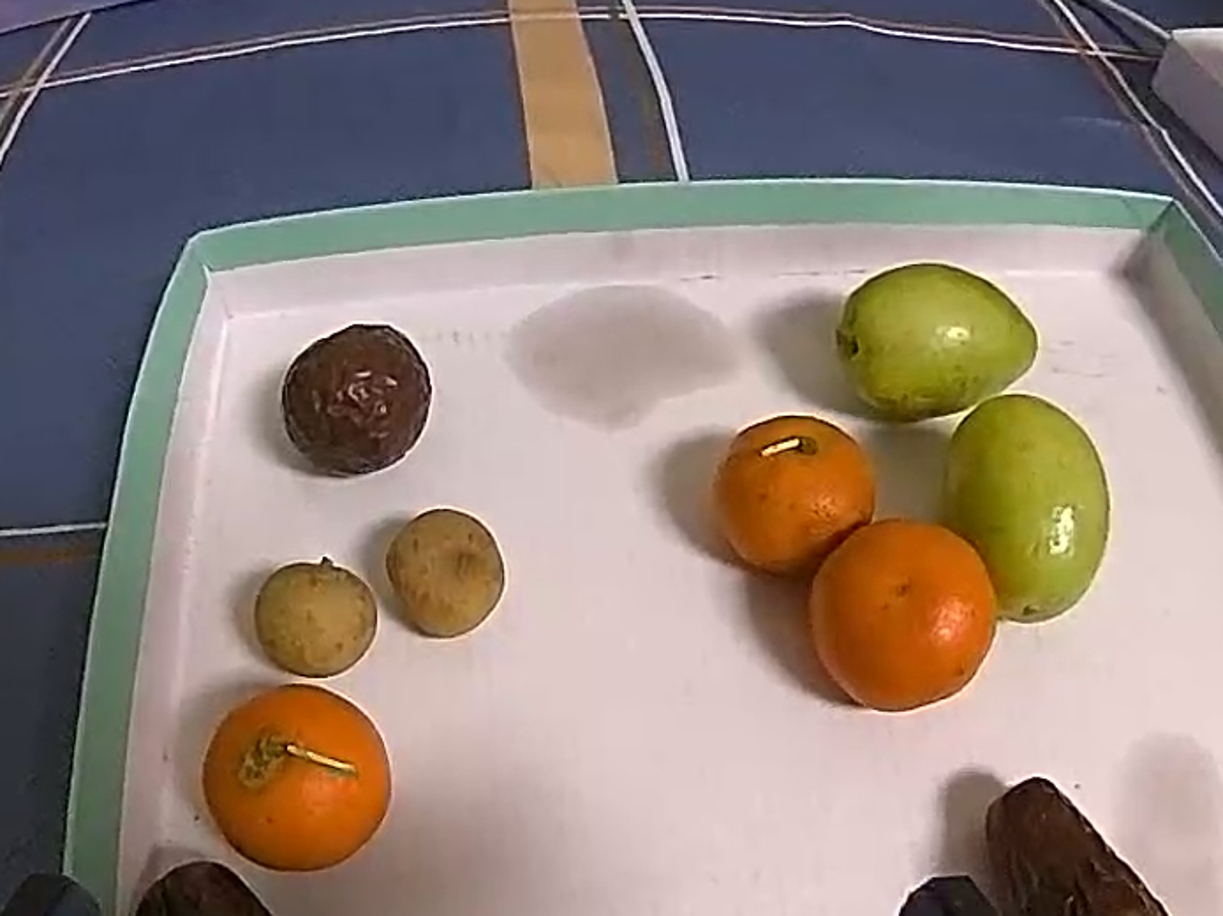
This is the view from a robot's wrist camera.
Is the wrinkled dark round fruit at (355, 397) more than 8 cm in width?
Nope
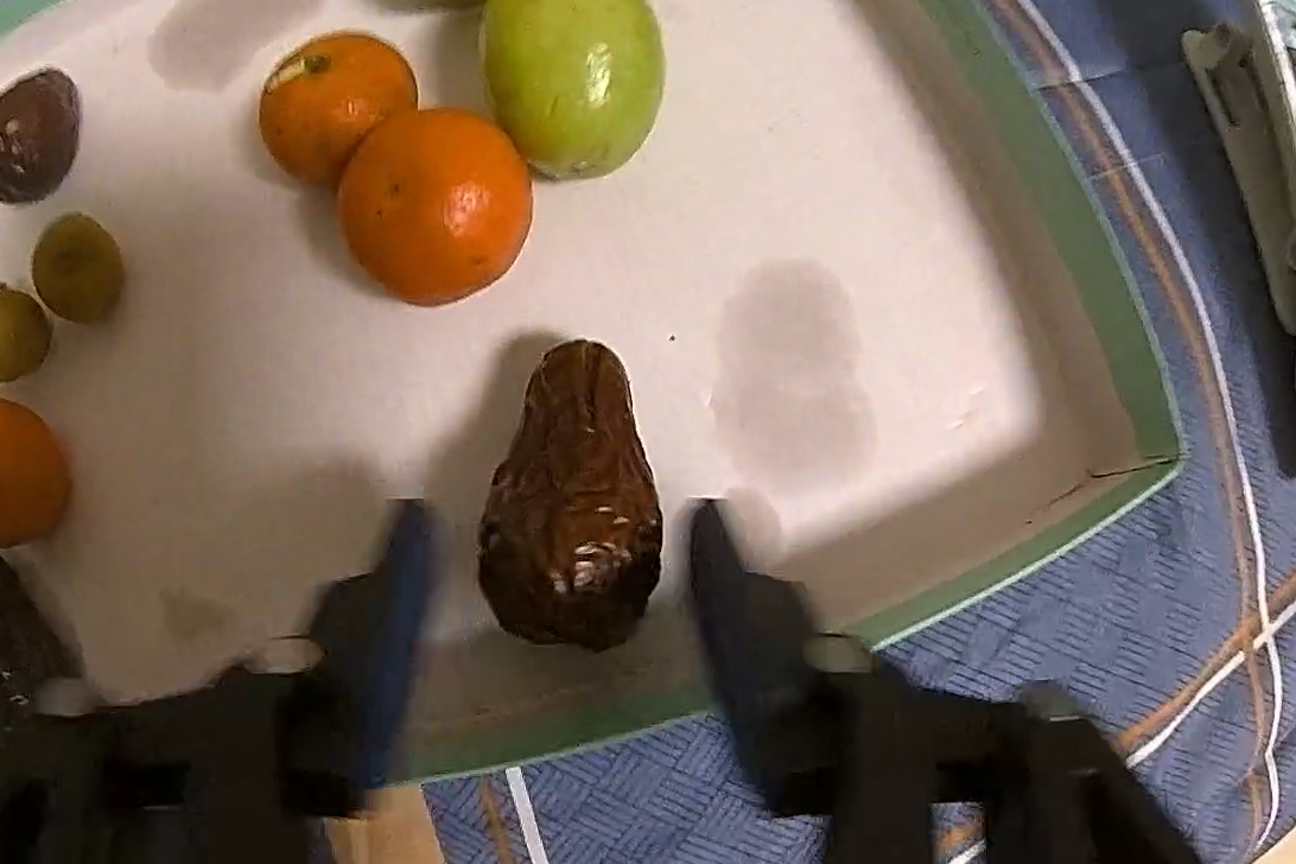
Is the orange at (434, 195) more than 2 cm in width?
Yep
